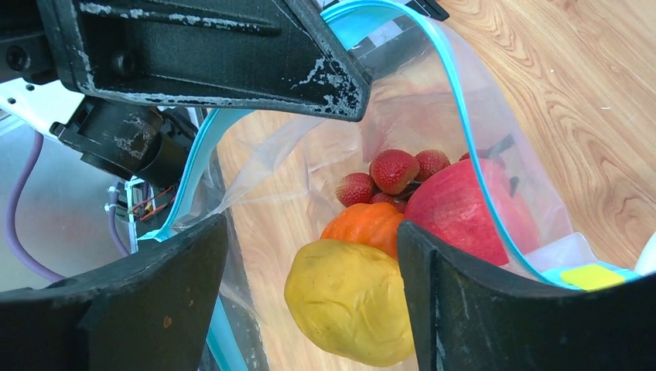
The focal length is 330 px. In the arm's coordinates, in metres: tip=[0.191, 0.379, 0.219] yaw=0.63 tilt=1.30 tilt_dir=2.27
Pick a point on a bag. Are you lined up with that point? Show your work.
Bag: at (438, 107)
Going straight down, the gripper lands at: (373, 281)
Offset right in the picture ≈ 0.087 m
Offset up in the picture ≈ 0.187 m
Picture right, in the arm's axes = (cos(yaw), sin(yaw)) = (cos(0.63), sin(0.63)) = (0.808, 0.589)
Picture up, in the arm's axes = (-sin(yaw), cos(yaw)) = (-0.589, 0.808)
Move = offset right * picture right + offset up * picture up = 0.087 * (0.808, 0.589) + 0.187 * (-0.589, 0.808) = (-0.040, 0.202) m
Goal = tip + move = (0.191, 0.379) + (-0.040, 0.202) = (0.151, 0.581) m
Length of the move = sqrt((-0.040)^2 + 0.202^2) = 0.206 m
Lined up (within 0.02 m)? 0.206 >= 0.02, so no
